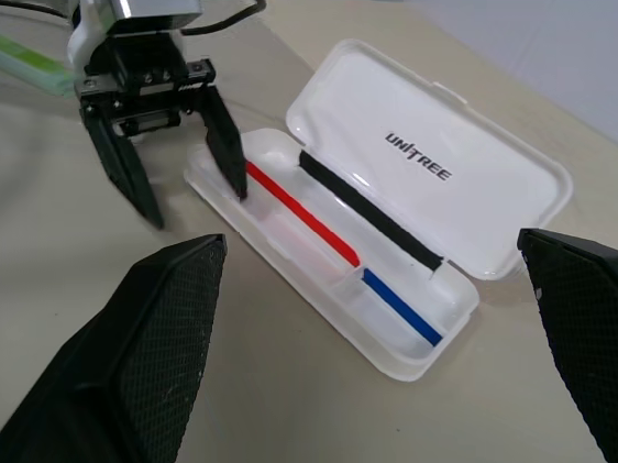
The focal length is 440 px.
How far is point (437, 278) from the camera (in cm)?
27.6
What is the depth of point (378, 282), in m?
0.263
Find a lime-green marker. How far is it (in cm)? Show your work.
Location: (32, 64)
Edge pixels: (25, 80), (38, 51)
Size in pixels = √((38 − 25)² + (80 − 51)²) = 32 px
Real size ≈ 2.5 cm
Depth = focal length × real size ÷ size in pixels = 440 × 2.5 ÷ 32 = 34.4 cm
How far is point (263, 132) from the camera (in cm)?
32.0
